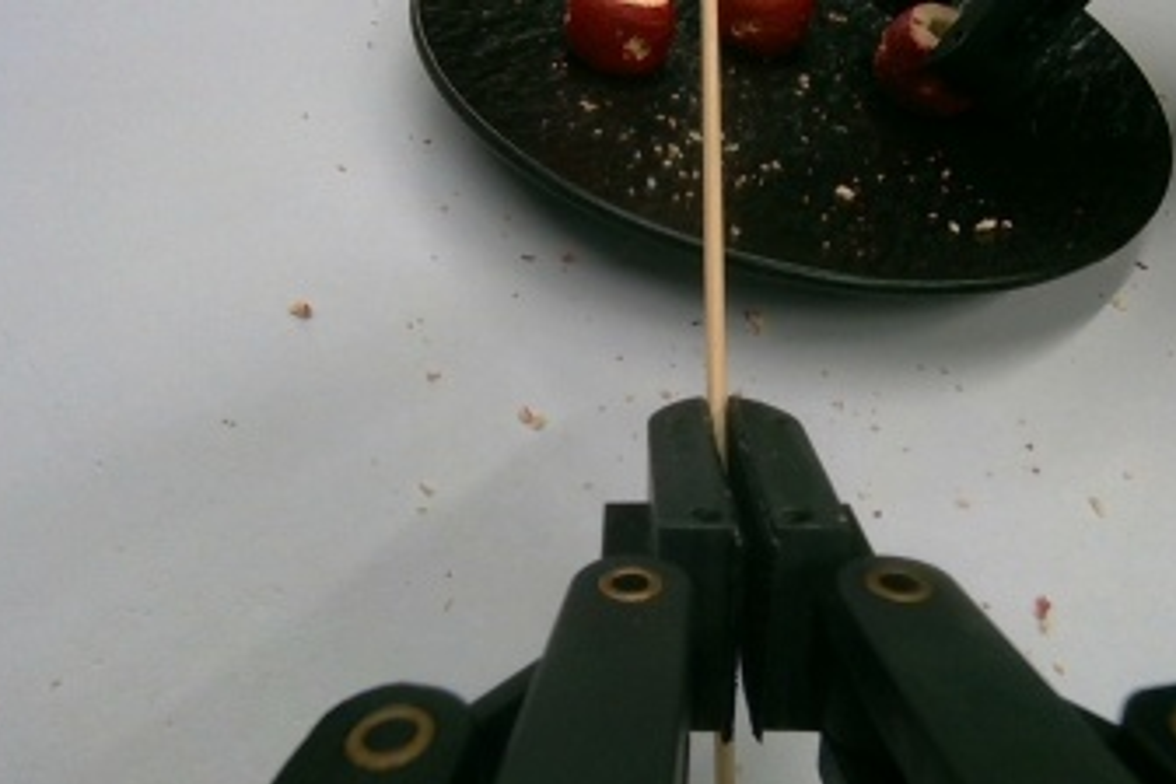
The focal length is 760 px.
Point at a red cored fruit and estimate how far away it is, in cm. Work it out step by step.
Location: (614, 43)
Edges: (568, 38), (673, 38)
Span in the image = 673 - 568 = 105 px
True span ~ 2.8 cm
Distance = focal length * true span / span in the image = 760 * 2.8 / 105 = 20.3 cm
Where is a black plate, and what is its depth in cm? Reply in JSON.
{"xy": [887, 201], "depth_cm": 18.5}
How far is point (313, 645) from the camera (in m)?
0.117
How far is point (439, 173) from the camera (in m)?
0.188
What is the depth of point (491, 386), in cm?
15.1
